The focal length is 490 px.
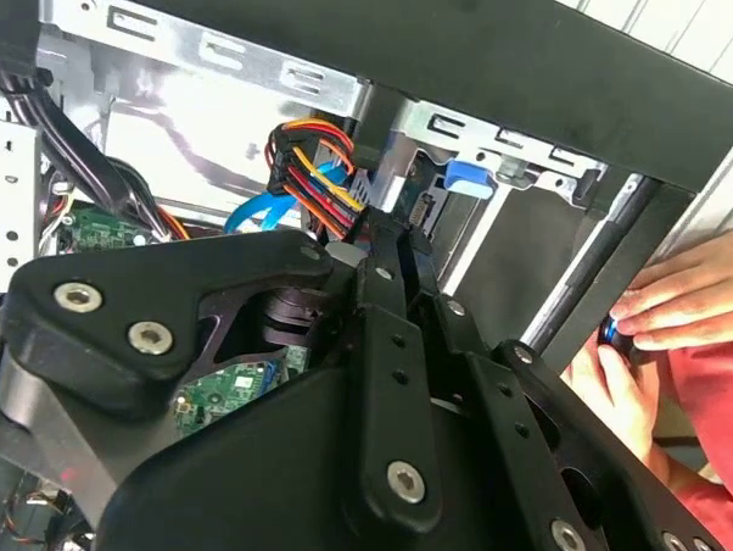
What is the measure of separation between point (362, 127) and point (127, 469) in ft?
0.372

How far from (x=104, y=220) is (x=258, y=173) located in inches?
4.06

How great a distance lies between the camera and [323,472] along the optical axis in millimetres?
67

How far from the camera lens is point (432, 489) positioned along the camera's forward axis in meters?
0.064

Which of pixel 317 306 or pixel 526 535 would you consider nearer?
pixel 526 535

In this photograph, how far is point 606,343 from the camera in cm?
44.2

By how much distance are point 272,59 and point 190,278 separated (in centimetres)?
7.5

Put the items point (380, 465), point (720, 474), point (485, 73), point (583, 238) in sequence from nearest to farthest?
1. point (380, 465)
2. point (485, 73)
3. point (583, 238)
4. point (720, 474)

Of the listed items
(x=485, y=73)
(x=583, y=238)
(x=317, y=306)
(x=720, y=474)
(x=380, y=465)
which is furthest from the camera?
(x=720, y=474)

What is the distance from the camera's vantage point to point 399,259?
5.76 inches

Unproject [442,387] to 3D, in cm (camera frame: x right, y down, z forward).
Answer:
(1.7, 2.5, 10.8)

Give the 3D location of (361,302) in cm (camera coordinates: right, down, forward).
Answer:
(-0.1, 0.6, 10.3)

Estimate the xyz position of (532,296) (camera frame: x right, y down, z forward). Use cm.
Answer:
(7.6, 1.0, 22.3)

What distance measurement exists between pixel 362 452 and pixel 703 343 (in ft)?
1.455

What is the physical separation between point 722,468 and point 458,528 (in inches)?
28.37

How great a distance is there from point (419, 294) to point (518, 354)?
0.097ft

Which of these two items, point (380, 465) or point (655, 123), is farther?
point (655, 123)

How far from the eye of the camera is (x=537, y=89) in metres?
0.146

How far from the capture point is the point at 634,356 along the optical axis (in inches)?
17.26

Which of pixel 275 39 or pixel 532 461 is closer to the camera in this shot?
pixel 532 461

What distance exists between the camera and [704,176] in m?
0.176

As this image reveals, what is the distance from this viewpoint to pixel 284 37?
0.409ft

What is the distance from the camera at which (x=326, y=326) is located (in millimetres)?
113
